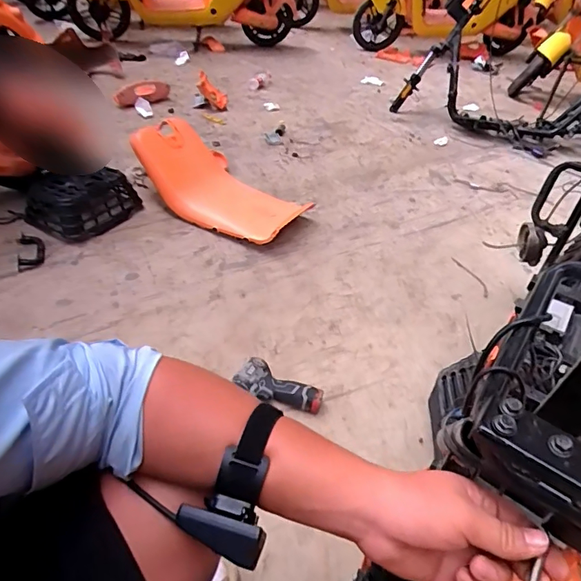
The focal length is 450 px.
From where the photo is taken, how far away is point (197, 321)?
124.3cm

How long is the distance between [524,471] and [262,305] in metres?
1.059

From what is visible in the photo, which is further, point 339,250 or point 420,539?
point 339,250

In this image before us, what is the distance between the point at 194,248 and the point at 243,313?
1.189ft

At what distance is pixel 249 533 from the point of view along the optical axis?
349 millimetres

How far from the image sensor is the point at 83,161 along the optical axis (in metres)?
1.689

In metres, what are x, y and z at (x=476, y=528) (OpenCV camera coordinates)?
(0.130, 0.167, 0.316)

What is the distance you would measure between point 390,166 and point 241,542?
7.206ft

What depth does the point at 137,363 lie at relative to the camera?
37.8 centimetres

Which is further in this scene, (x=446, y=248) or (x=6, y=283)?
(x=446, y=248)

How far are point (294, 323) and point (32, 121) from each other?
1071 millimetres

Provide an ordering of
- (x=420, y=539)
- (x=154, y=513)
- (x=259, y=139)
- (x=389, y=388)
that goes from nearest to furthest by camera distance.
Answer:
1. (x=420, y=539)
2. (x=154, y=513)
3. (x=389, y=388)
4. (x=259, y=139)

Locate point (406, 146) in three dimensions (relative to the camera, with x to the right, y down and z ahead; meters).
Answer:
(0.643, -0.795, 2.494)

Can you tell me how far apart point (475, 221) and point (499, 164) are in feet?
2.146

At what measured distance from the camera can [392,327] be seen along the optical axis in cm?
134.4

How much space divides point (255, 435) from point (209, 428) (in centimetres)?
3.8

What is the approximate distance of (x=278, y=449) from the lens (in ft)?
1.193

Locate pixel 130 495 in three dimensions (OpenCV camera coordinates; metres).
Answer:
(-0.136, 0.174, 0.383)

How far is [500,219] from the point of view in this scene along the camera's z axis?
6.398 ft

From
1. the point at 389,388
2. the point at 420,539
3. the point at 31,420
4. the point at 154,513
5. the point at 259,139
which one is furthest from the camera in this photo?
the point at 259,139

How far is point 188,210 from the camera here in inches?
63.20

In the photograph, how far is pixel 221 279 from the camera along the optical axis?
1.430m

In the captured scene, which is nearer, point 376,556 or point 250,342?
point 376,556
